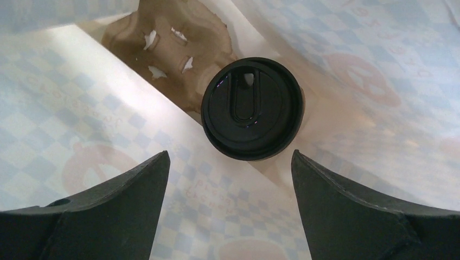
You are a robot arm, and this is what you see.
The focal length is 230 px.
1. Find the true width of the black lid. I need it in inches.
3.2
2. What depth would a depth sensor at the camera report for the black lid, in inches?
7.3
